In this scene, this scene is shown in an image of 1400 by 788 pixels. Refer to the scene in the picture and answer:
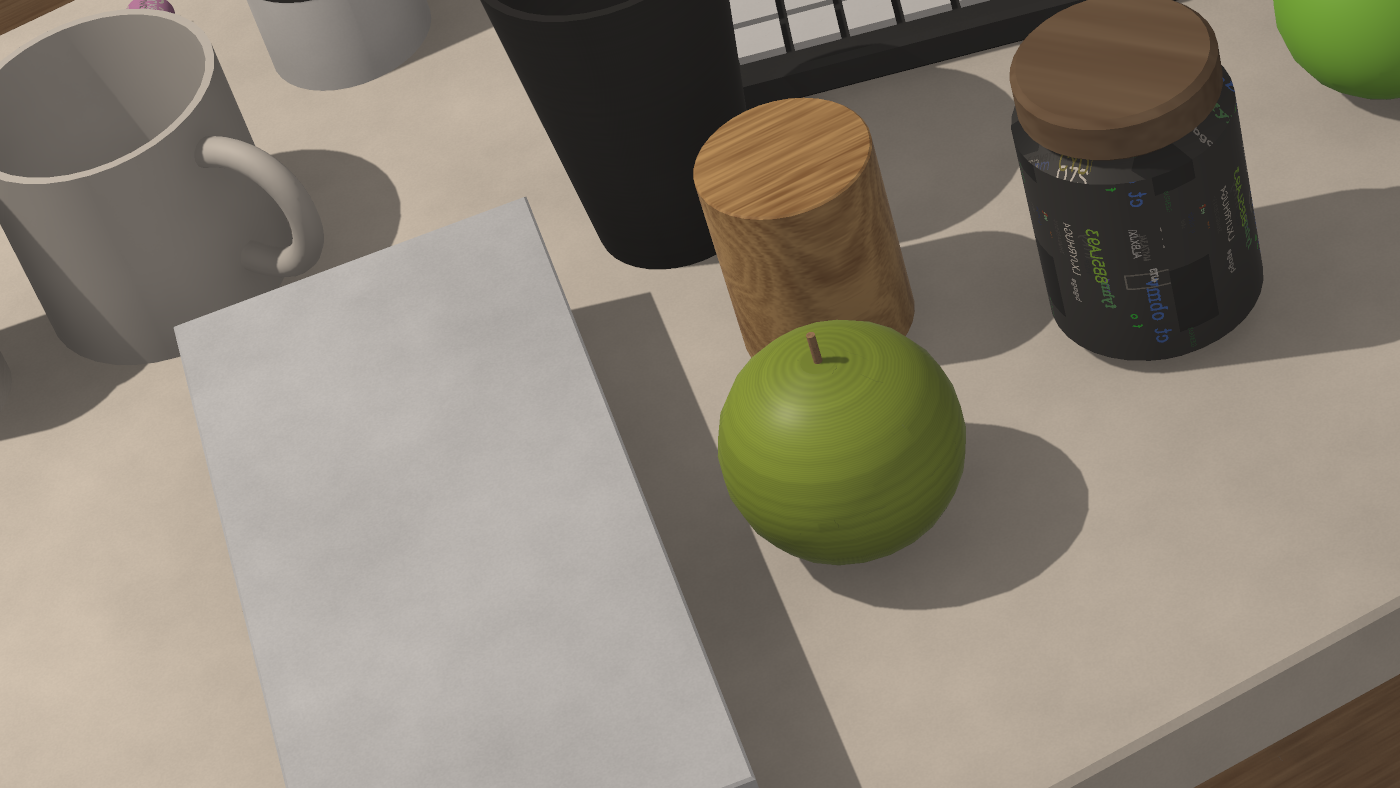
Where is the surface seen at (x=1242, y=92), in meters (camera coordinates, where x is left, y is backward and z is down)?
(-0.174, -1.050, -0.096)

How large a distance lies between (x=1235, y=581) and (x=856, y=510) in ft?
0.349

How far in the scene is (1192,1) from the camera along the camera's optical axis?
108.8cm

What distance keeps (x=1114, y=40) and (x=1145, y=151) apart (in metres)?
0.038

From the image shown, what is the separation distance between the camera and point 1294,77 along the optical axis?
1049mm

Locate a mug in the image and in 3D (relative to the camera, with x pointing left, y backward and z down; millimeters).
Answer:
(148,204), at (175, -1040, -60)

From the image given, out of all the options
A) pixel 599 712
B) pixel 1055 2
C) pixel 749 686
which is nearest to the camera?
pixel 599 712

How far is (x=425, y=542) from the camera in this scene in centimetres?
91.8

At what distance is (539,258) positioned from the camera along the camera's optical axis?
99.4cm

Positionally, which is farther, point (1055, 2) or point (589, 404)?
point (1055, 2)

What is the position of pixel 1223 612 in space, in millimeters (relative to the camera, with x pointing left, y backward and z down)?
(-143, -898, 60)

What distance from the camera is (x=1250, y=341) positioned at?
96.9cm

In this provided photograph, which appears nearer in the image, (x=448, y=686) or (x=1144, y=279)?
(x=448, y=686)

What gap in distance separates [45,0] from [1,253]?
139.8 centimetres

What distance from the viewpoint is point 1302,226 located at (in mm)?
999

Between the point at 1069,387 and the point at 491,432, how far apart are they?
0.173m

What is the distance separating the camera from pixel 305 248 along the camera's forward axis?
3.442 feet

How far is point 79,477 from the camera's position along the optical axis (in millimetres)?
1049

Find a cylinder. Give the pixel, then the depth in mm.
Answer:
(802, 220), 955 mm
